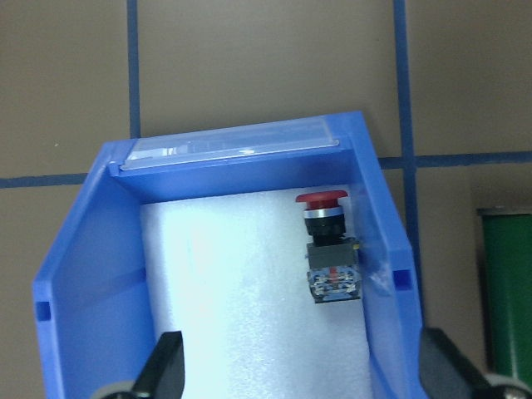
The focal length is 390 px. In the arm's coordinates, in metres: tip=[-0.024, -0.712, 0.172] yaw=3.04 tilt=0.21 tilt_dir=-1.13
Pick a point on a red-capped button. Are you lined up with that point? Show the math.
Red-capped button: at (324, 199)
Where the gripper would land: (306, 284)
Error right in the picture ≈ 0.016 m
Error up in the picture ≈ 0.067 m
Picture right, in the arm's axes = (cos(yaw), sin(yaw)) = (cos(3.04), sin(3.04)) = (-0.995, 0.101)
Picture up, in the arm's axes = (-sin(yaw), cos(yaw)) = (-0.101, -0.995)
Move = error right × picture right + error up × picture up = 0.016 × (-0.995, 0.101) + 0.067 × (-0.101, -0.995) = (-0.023, -0.065) m
Target = tip + move = (-0.024, -0.712) + (-0.023, -0.065) = (-0.047, -0.777) m
Distance to move = √((-0.023)² + (-0.065)²) = 0.069 m
Lined up (within 0.02 m)? 0.069 ≥ 0.02, so no
